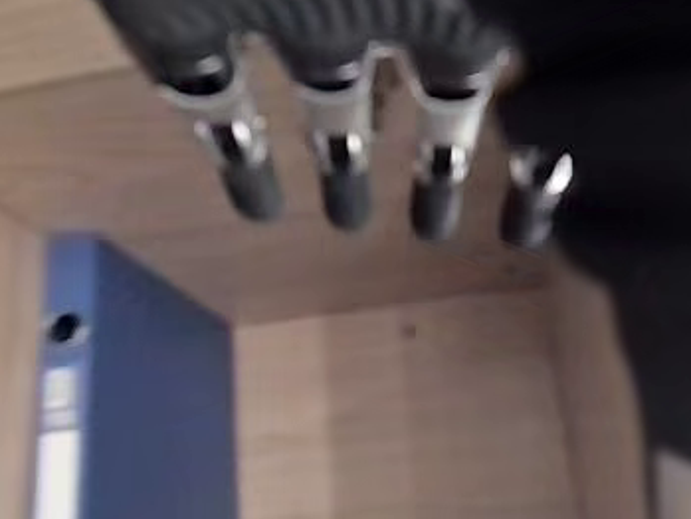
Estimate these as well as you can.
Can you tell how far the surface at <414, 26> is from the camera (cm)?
7.1

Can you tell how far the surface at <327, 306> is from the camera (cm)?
56.7

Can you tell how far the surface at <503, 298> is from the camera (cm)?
55.2

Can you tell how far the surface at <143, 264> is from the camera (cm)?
47.8

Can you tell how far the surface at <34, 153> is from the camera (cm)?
35.3

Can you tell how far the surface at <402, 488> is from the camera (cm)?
51.1

